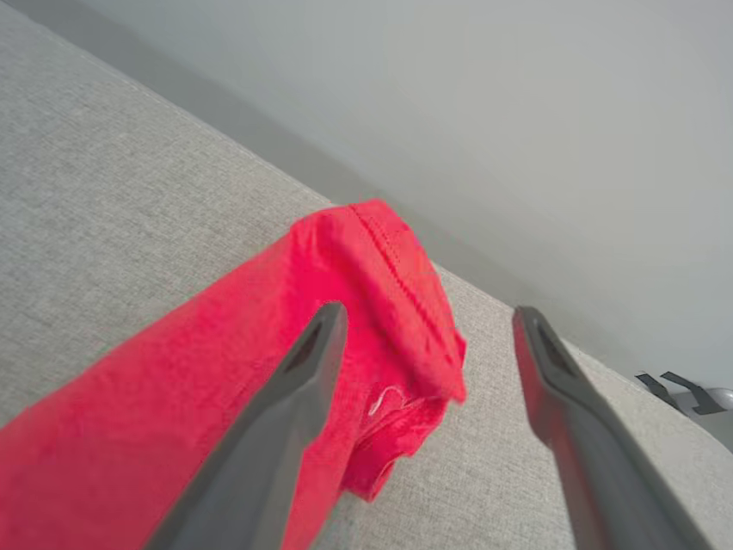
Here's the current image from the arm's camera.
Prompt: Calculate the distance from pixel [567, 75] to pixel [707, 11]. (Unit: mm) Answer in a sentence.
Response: Between pixel [567, 75] and pixel [707, 11], the distance is 86 millimetres.

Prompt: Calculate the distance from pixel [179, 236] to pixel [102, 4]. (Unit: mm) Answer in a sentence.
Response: Between pixel [179, 236] and pixel [102, 4], the distance is 362 millimetres.

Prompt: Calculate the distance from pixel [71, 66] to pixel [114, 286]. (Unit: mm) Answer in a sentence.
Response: Between pixel [71, 66] and pixel [114, 286], the distance is 129 millimetres.

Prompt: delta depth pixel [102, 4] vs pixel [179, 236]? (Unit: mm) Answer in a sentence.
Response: From the viewpoint, pixel [102, 4] is farther than pixel [179, 236] by approximately 216 millimetres.

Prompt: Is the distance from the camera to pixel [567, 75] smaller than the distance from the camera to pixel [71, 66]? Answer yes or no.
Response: no

